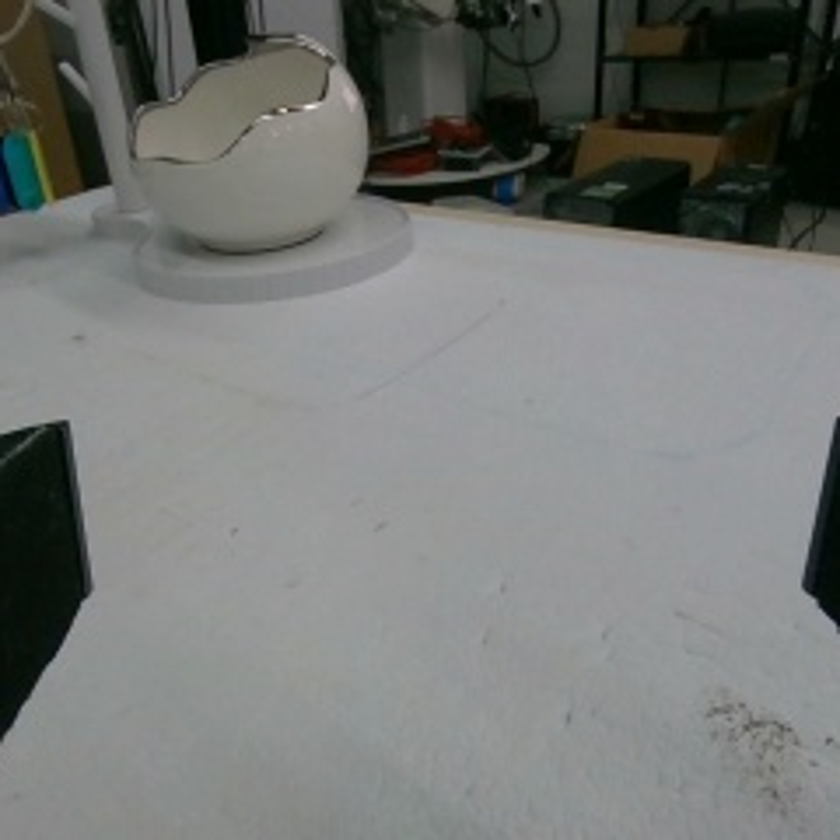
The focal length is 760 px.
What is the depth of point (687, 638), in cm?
17.8
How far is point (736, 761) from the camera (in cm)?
15.1
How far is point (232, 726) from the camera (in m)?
0.170
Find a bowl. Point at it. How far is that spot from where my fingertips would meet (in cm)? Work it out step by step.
Where the fingertips would meet: at (423, 463), depth ~ 11.2 cm
Bowl: at (246, 148), depth ~ 37.5 cm
Forward = object depth - fingertip depth = 37.5 - 11.2 = 26.3 cm
Right of the fingertips ~ -6.6 cm
Down from the fingertips ~ -14.0 cm
Straight-line distance = sqrt(forward**2 + right**2 + down**2) = sqrt(26.3**2 + (-6.6)**2 + (-14.0)**2) = 30.5 cm
